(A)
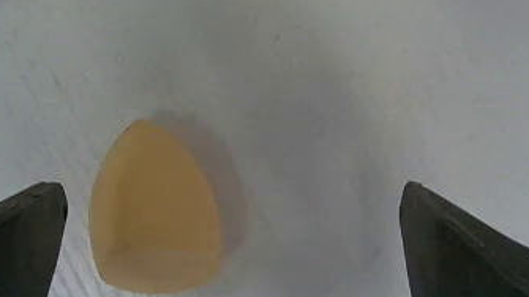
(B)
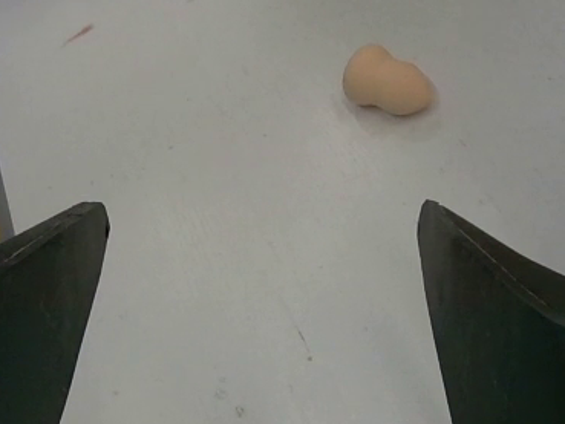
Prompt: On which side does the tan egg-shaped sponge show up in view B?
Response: right

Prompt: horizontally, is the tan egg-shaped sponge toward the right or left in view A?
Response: left

